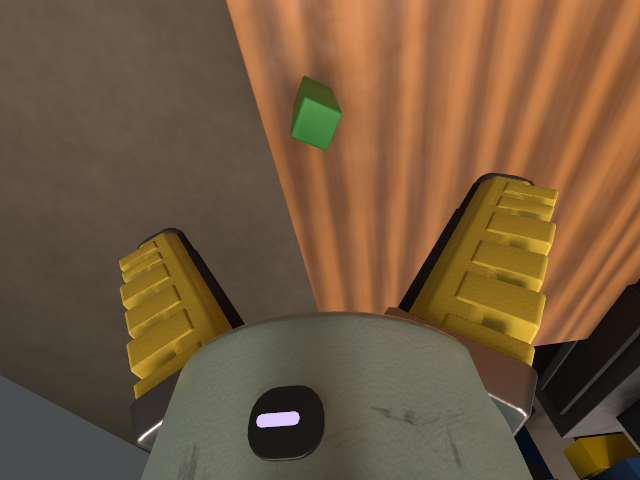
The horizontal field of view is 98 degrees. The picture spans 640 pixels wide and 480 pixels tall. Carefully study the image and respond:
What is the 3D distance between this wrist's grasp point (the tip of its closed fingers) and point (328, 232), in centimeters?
25.8

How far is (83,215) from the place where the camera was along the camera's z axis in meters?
1.33

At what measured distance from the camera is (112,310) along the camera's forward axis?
1762mm

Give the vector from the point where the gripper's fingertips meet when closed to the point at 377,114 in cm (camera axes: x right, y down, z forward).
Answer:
(5.6, -12.5, 16.7)

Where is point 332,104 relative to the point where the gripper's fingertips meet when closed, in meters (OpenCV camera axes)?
(0.007, -0.097, 0.088)

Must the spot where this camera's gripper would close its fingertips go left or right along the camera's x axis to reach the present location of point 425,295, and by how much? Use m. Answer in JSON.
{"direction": "right", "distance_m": 0.023}

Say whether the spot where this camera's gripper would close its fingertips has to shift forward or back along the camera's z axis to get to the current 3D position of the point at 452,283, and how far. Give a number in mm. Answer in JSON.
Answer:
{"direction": "back", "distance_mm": 52}

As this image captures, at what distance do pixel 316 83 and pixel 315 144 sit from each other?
8.0 cm

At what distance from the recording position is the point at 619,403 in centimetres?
60.1

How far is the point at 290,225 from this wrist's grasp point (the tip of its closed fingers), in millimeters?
1319

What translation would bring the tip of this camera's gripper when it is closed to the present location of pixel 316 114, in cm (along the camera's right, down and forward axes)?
(-0.5, -8.5, 7.9)

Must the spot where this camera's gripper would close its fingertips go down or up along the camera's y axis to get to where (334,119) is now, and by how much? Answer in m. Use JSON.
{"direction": "up", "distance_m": 0.083}

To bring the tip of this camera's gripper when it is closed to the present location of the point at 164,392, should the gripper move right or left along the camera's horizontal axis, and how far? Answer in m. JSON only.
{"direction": "left", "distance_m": 0.034}

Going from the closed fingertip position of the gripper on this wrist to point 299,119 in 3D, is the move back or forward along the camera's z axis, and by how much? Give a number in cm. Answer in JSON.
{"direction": "forward", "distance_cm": 8.1}

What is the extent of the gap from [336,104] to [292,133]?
0.04m

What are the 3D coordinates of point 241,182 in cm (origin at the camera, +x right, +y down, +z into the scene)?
(-35.5, -26.0, 126.6)

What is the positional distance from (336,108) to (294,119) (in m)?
0.03

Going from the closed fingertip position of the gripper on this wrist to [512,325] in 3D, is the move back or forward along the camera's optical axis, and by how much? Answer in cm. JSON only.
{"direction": "back", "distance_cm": 6.0}

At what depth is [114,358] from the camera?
209.9cm

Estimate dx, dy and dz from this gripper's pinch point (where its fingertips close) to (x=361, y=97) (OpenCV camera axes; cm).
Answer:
(3.8, -13.6, 15.6)
